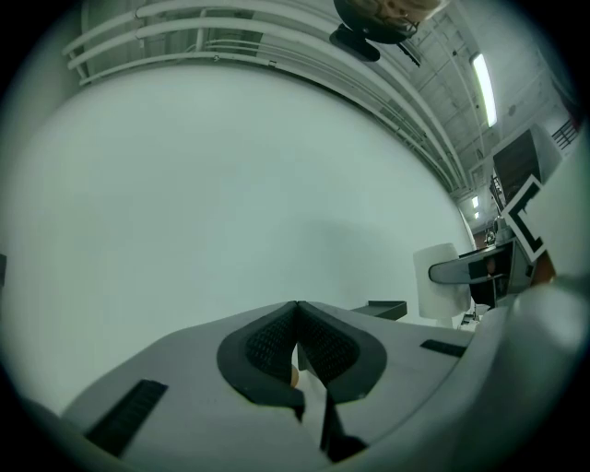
Query: farther from camera: point (240, 284) or point (357, 220)?
Result: Of the two, point (240, 284) and point (357, 220), the farther is point (357, 220).
Query: Point (364, 144) is further than point (277, 276) by how much?
Result: The depth gap between point (277, 276) and the farther point (364, 144) is 30.4 cm.
Query: Of point (337, 263) and point (364, 171), which sits deeper in the scene?
Result: For point (337, 263) versus point (364, 171), the deeper object is point (364, 171).
Query: For the log: distance between point (240, 284) and point (285, 147)?
Result: Point (240, 284) and point (285, 147) sit about 32.7 cm from each other.
Query: What's the z-distance of point (285, 147) from the camera?
Result: Point (285, 147) is at a depth of 32.0 cm.
Query: Any idea how far point (337, 263) is from point (364, 171)?
Result: The vector from point (337, 263) to point (364, 171) has a length of 34.4 cm.
